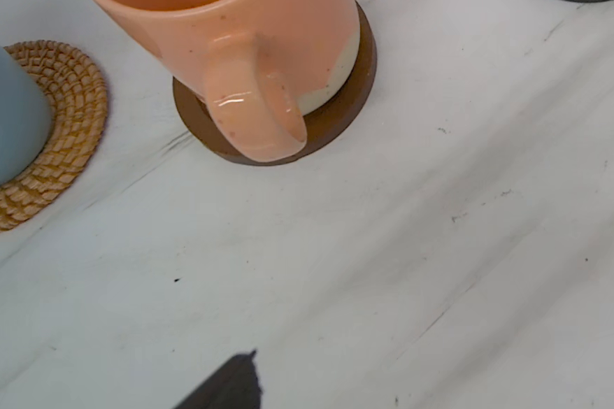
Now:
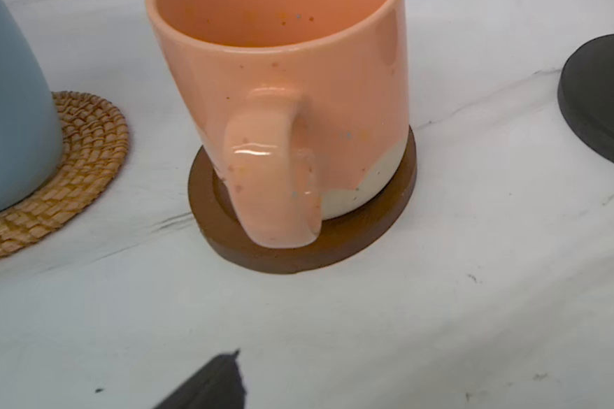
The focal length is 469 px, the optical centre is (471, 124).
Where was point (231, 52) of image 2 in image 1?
[180, 15]
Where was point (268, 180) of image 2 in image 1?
[252, 118]
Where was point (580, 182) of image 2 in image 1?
[523, 22]
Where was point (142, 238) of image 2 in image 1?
[156, 162]
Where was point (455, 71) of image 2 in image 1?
out of view
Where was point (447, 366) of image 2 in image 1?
[434, 203]
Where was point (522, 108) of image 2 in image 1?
out of view
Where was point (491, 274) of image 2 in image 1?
[456, 124]
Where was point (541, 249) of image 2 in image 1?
[495, 93]
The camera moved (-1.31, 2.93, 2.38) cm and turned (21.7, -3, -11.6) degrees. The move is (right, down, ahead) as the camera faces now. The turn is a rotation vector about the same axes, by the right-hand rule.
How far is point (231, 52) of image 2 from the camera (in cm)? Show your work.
Match in image 1: (180, 15)
Lens distortion: small, but non-square pixels can throw off triangulation
Depth ≈ 14.1 cm
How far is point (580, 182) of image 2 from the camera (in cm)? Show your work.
Match in image 1: (523, 22)
Lens distortion: small, but non-square pixels can throw off triangulation
Depth ≈ 24.9 cm
